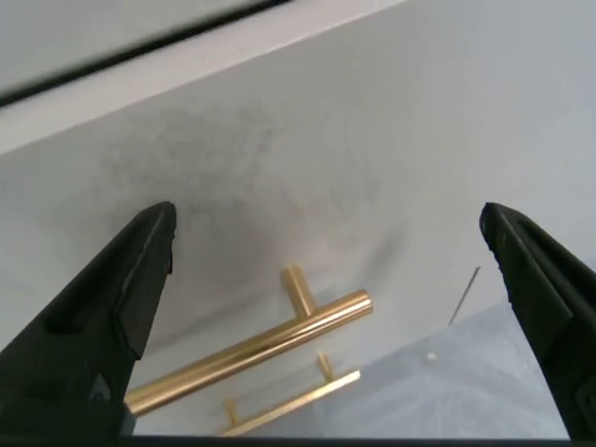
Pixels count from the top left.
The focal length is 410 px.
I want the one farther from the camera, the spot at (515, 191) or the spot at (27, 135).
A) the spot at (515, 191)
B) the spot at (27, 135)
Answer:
A) the spot at (515, 191)
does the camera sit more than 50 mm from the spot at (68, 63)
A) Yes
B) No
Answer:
A) Yes
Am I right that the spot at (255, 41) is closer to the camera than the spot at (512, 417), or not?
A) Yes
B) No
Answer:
A) Yes
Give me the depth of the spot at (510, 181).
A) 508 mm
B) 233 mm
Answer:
B) 233 mm
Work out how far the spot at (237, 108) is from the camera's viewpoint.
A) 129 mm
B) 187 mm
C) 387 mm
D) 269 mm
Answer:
A) 129 mm
